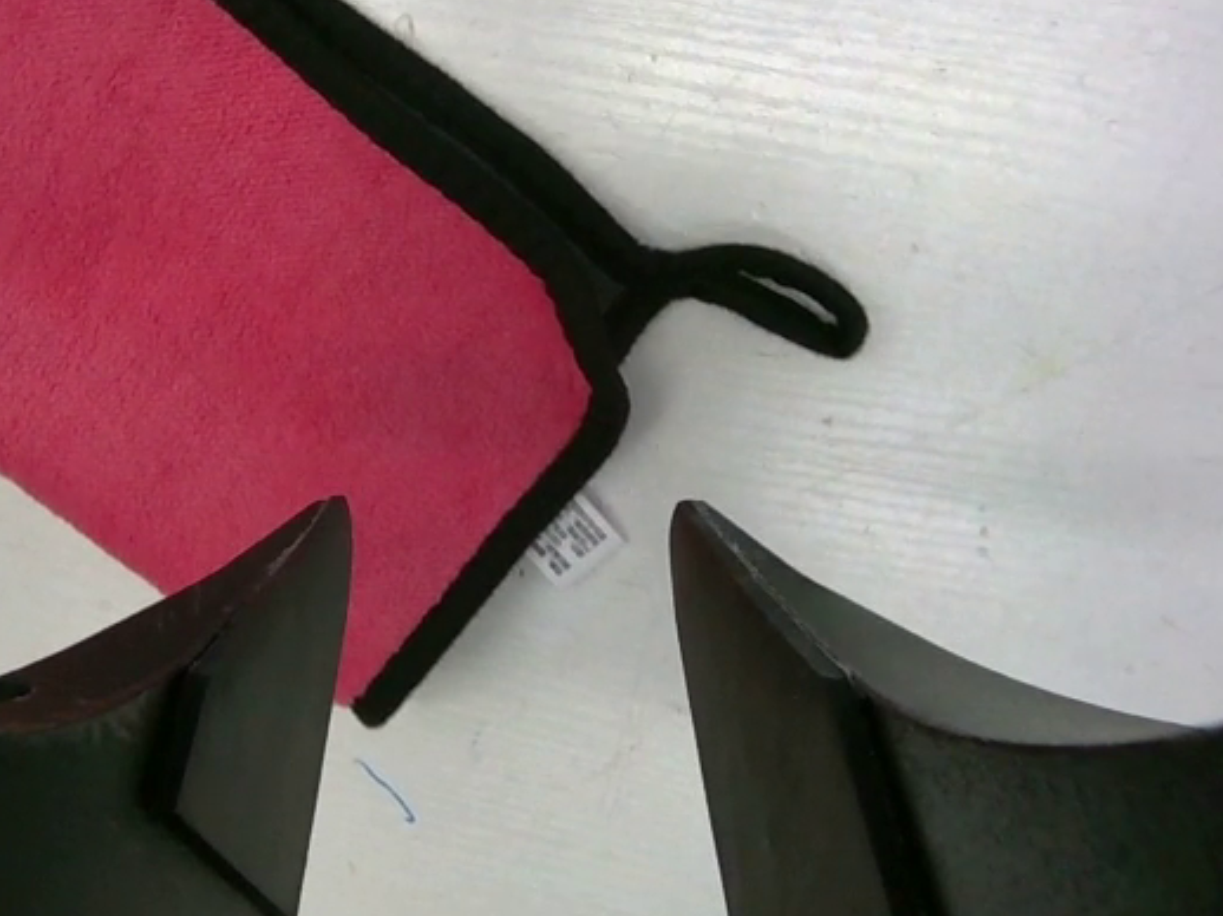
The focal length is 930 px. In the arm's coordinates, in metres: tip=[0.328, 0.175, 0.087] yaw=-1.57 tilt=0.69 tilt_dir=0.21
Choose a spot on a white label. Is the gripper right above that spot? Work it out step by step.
White label: at (579, 539)
Where the gripper would land: (564, 425)
Offset right in the picture: about 0.004 m
Offset up in the picture: about -0.029 m
Picture right, in the arm's axes = (cos(yaw), sin(yaw)) = (cos(-1.57), sin(-1.57)) = (0.001, -1.000)
Picture up, in the arm's axes = (-sin(yaw), cos(yaw)) = (1.000, 0.001)
Move = offset right * picture right + offset up * picture up = 0.004 * (0.001, -1.000) + (-0.029) * (1.000, 0.001) = (-0.029, -0.004) m
Goal = tip + move = (0.328, 0.175) + (-0.029, -0.004) = (0.299, 0.171) m
Distance to move = sqrt((-0.029)^2 + (-0.004)^2) = 0.029 m
Lined up (within 0.02 m)? 0.029 >= 0.02, so no
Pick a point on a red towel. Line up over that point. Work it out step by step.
Red towel: at (50, 194)
Where the gripper would land: (564, 425)
Offset right in the picture: about -0.126 m
Offset up in the picture: about 0.054 m
Picture right, in the arm's axes = (cos(yaw), sin(yaw)) = (cos(-1.57), sin(-1.57)) = (0.001, -1.000)
Picture up, in the arm's axes = (-sin(yaw), cos(yaw)) = (1.000, 0.001)
Move = offset right * picture right + offset up * picture up = -0.126 * (0.001, -1.000) + 0.054 * (1.000, 0.001) = (0.054, 0.126) m
Goal = tip + move = (0.328, 0.175) + (0.054, 0.126) = (0.382, 0.301) m
Distance to move = sqrt(0.054^2 + 0.126^2) = 0.137 m
Lined up before moving (within 0.02 m)? 0.137 >= 0.02, so no
